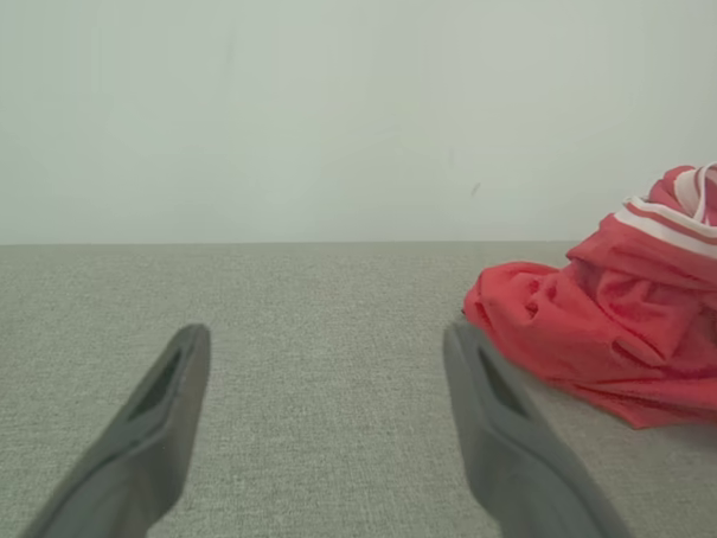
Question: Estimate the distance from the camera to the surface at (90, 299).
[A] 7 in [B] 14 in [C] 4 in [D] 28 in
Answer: [B] 14 in

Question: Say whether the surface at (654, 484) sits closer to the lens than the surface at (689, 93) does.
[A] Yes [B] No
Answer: [A] Yes

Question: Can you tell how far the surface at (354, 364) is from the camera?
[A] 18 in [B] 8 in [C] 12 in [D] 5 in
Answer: [C] 12 in

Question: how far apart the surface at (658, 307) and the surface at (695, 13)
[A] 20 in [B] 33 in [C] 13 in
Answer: [A] 20 in

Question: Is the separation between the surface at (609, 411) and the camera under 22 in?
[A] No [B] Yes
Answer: [B] Yes

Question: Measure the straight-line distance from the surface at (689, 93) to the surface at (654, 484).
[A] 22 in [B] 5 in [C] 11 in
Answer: [A] 22 in

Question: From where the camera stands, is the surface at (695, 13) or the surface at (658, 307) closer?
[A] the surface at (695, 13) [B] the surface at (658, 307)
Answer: [B] the surface at (658, 307)

